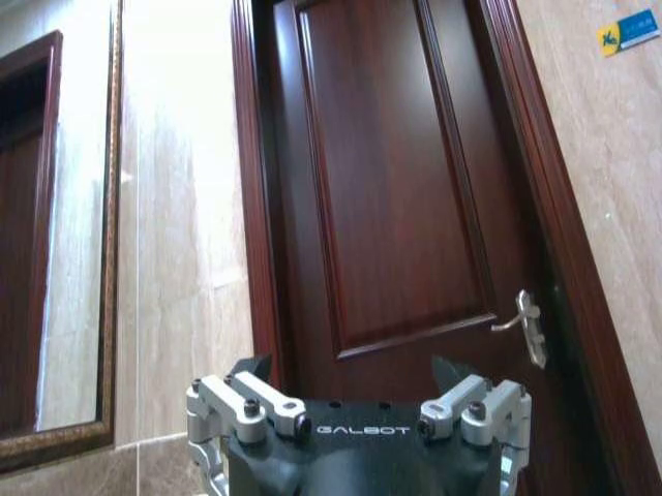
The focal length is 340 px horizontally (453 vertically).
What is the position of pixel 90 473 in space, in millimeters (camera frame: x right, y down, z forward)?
(-590, 402, 804)

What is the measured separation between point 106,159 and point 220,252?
419 millimetres

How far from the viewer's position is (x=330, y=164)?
109.5 centimetres

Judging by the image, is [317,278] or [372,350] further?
[317,278]

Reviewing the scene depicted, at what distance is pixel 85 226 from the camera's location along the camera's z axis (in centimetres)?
114.7

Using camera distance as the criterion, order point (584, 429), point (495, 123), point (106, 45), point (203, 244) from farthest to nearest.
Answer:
point (106, 45) → point (203, 244) → point (495, 123) → point (584, 429)

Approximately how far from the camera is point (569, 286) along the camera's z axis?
0.757 meters

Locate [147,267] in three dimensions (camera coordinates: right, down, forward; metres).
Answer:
(-0.604, 0.038, 1.077)

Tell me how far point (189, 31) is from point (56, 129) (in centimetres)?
58.5

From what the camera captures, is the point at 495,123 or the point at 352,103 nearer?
the point at 495,123

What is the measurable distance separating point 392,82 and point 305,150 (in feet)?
1.081

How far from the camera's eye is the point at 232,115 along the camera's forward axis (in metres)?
1.126

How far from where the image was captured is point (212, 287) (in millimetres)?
1007

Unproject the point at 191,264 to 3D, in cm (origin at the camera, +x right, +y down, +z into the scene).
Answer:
(-44.5, 2.9, 104.3)

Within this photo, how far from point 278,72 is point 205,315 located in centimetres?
68.9

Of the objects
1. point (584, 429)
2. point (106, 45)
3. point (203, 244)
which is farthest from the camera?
point (106, 45)

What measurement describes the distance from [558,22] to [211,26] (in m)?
1.120

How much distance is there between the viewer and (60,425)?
100.3cm

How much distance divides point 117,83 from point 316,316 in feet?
2.937

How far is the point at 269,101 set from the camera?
1.158 metres

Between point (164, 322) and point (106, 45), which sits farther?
point (106, 45)

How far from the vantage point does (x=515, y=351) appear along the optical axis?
858 mm

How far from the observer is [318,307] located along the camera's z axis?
1012 mm
